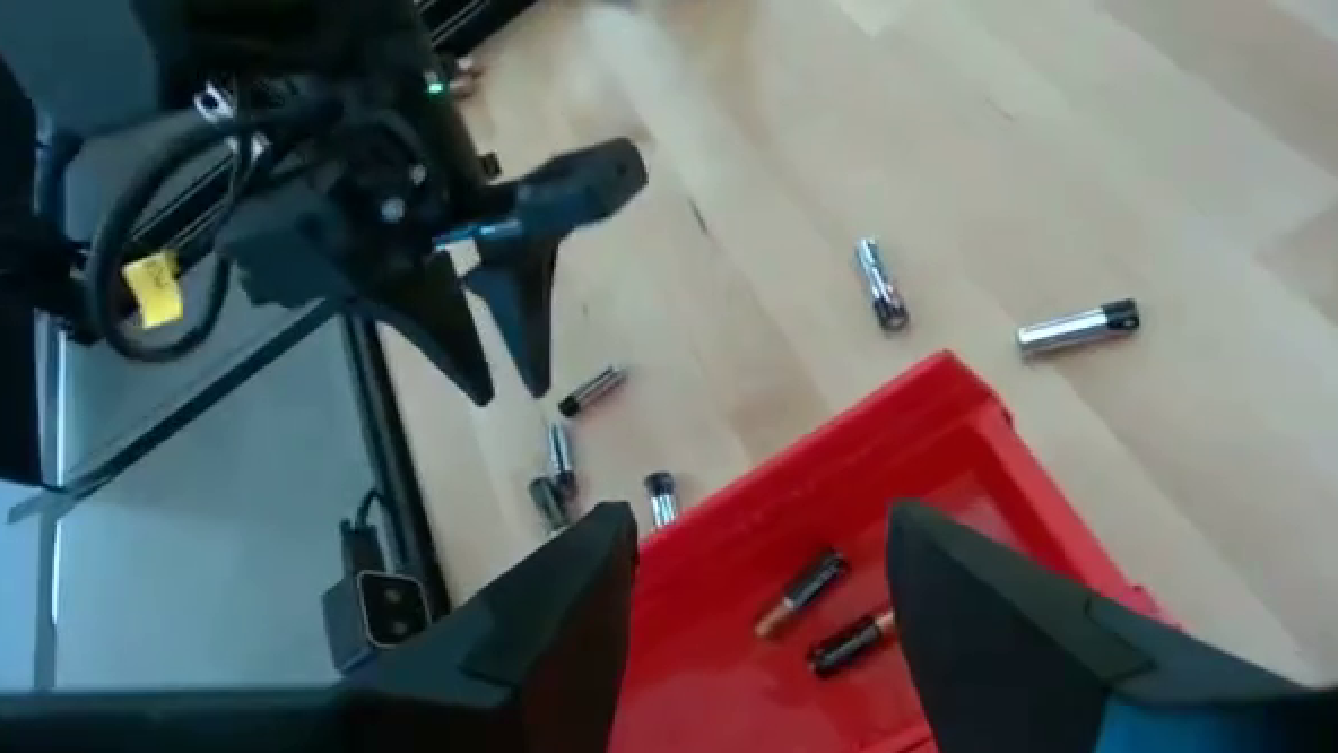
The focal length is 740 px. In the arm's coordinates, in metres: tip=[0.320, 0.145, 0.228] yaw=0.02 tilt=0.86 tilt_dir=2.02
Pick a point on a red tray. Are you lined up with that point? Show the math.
Red tray: at (744, 736)
Going straight down, the gripper lands at: (973, 644)
Gap right in the image ~ -0.101 m
Gap up in the image ~ -0.036 m
Image right, in the arm's axes = (cos(yaw), sin(yaw)) = (cos(0.02), sin(0.02)) = (1.000, 0.020)
Image up, in the arm's axes = (-sin(yaw), cos(yaw)) = (-0.020, 1.000)
Move = gap right * image right + gap up * image up = -0.101 * (1.000, 0.020) + (-0.036) * (-0.020, 1.000) = (-0.100, -0.038) m
New position = tip + move = (0.320, 0.145) + (-0.100, -0.038) = (0.220, 0.107) m
Length of the move = sqrt((-0.100)**2 + (-0.038)**2) = 0.107 m
Lined up (within 0.02 m)? 0.107 >= 0.02, so no
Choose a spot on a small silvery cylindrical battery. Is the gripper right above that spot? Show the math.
Small silvery cylindrical battery: at (1113, 319)
Going straight down, the gripper lands at: (973, 644)
Gap right in the image ~ 0.077 m
Gap up in the image ~ 0.130 m
Image right, in the arm's axes = (cos(yaw), sin(yaw)) = (cos(0.02), sin(0.02)) = (1.000, 0.020)
Image up, in the arm's axes = (-sin(yaw), cos(yaw)) = (-0.020, 1.000)
Move = gap right * image right + gap up * image up = 0.077 * (1.000, 0.020) + 0.130 * (-0.020, 1.000) = (0.074, 0.132) m
New position = tip + move = (0.320, 0.145) + (0.074, 0.132) = (0.394, 0.277) m
Length of the move = sqrt(0.074**2 + 0.132**2) = 0.151 m
Lined up (within 0.02 m)? 0.151 >= 0.02, so no
